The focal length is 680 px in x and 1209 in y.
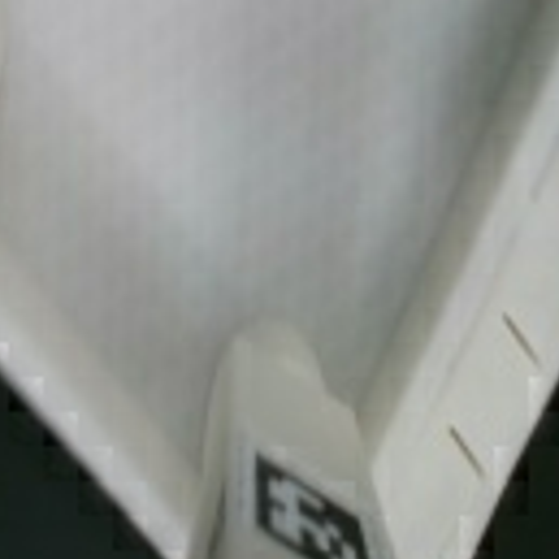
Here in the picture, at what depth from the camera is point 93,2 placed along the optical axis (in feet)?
0.58

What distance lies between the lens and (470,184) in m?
0.18

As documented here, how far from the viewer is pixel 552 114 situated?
158 mm

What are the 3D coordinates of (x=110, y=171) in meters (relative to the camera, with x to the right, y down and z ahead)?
(-0.044, -0.016, 0.181)

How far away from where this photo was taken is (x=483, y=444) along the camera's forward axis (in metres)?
0.16

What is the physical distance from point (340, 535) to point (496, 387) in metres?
0.07

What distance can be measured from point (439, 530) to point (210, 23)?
9.3 centimetres

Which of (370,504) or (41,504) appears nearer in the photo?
(370,504)

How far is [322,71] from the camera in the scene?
18.1cm

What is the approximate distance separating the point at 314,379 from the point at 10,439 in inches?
3.33

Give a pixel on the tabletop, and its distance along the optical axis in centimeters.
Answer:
[192, 119], 18.1 centimeters

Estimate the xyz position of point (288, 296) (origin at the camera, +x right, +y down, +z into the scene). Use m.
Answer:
(0.002, 0.003, 0.186)

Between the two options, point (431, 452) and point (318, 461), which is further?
point (431, 452)

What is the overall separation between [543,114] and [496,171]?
13 mm

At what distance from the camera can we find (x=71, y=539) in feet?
0.64

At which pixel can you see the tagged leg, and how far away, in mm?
[314, 517], 110 mm

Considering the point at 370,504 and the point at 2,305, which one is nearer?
the point at 370,504

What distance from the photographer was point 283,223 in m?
0.18

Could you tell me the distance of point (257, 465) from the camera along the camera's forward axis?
114 millimetres
